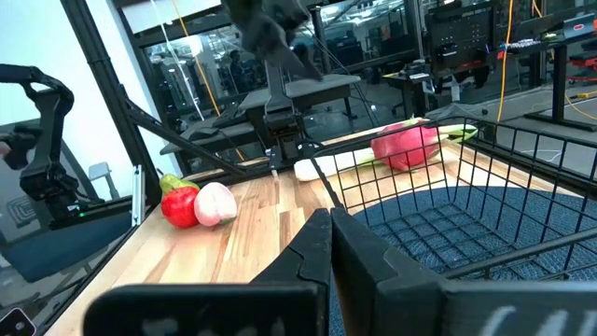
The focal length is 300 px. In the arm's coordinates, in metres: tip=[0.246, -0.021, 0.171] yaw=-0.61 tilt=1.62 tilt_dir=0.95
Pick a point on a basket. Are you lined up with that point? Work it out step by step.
Basket: pixel (486, 213)
Going straight down, the gripper lands: below the picture
Gap right in the picture ≈ 0.199 m
Gap up in the picture ≈ 0.267 m
Picture right, in the arm's axes = (cos(yaw), sin(yaw)) = (cos(-0.61), sin(-0.61)) = (0.820, -0.573)
Picture up, in the arm's axes = (-sin(yaw), cos(yaw)) = (0.573, 0.820)
Move = gap right · picture right + gap up · picture up = 0.199 · (0.820, -0.573) + 0.267 · (0.573, 0.820) = (0.316, 0.105) m
Target = tip + move = (0.246, -0.021) + (0.316, 0.105) = (0.562, 0.084) m
Length of the move = √(0.316² + 0.105²) = 0.333 m
Lined up (within 0.02 m)? 0.333 ≥ 0.02, so no
